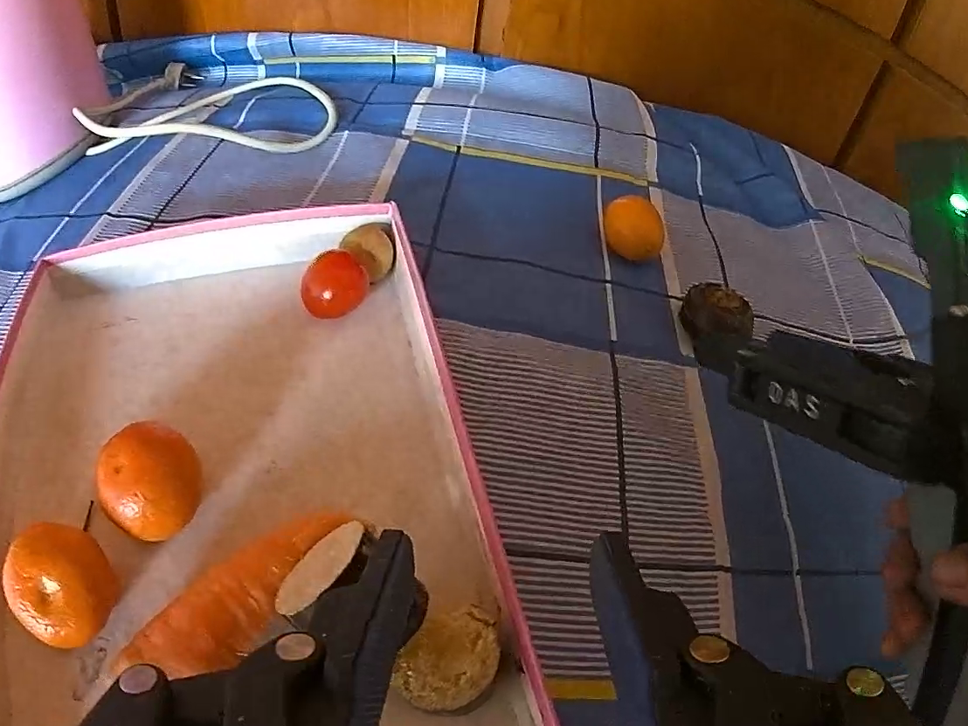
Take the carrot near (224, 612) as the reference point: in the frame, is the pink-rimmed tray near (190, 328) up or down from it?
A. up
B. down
A
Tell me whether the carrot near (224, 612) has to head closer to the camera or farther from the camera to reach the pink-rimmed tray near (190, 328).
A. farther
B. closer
A
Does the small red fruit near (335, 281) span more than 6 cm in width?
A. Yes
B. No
B
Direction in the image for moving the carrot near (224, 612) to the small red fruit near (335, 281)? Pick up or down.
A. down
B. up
B
